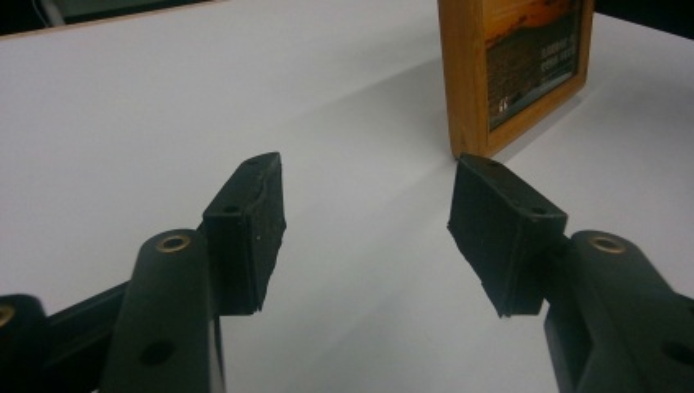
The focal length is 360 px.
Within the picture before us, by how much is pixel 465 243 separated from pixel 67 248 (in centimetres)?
16.7

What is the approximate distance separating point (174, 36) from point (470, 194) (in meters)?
0.34

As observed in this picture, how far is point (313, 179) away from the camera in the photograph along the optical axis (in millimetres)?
202

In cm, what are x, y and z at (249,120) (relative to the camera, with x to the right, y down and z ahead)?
(-6.5, -5.1, 24.0)

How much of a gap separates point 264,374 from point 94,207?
122mm

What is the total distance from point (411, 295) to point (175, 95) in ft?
0.71

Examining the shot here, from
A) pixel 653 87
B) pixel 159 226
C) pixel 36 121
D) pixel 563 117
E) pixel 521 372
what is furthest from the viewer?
pixel 653 87

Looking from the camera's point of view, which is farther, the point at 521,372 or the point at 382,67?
the point at 382,67

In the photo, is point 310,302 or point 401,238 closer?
point 310,302

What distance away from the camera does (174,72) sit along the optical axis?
281 millimetres

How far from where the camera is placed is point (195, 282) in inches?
2.48

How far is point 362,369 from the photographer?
127 mm

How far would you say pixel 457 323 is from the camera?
5.64 inches

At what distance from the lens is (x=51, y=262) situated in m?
0.15

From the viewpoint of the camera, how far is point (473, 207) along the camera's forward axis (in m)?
0.10

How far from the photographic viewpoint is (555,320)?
0.240ft

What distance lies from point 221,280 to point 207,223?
0.55 inches

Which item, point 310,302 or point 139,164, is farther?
point 139,164

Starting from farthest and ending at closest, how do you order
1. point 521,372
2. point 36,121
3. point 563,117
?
point 563,117, point 36,121, point 521,372

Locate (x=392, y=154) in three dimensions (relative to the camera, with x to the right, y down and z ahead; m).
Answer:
(0.030, -0.026, 0.225)

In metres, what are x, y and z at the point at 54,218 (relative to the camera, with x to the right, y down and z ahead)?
(-0.138, 0.011, 0.167)

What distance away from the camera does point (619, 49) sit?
0.41m

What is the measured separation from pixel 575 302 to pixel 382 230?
11.4 centimetres
